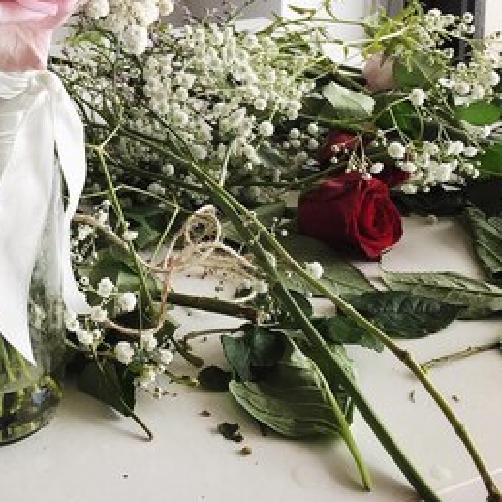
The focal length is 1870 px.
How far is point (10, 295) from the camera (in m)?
0.80
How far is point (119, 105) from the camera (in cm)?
100.3
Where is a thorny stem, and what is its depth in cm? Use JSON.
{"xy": [320, 347], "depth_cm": 82.8}
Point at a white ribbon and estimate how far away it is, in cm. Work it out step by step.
Location: (30, 192)
Endpoints: (22, 351), (33, 72)
Span in the image = sqrt((33 - 22)^2 + (351 - 72)^2) = 279 px
Real span ≈ 12.1 cm
Distance from the camera = focal length * real span / span in the image = 1870 * 12.1 / 279 = 81.1 cm
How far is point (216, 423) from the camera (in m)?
0.83
